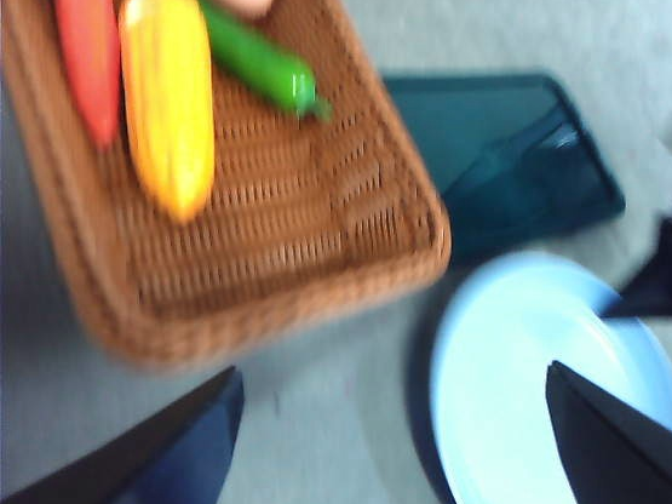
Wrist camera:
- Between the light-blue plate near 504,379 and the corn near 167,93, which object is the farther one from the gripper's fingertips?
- the light-blue plate
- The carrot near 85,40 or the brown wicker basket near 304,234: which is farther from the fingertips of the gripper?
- the carrot
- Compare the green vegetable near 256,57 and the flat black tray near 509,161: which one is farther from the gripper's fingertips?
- the flat black tray
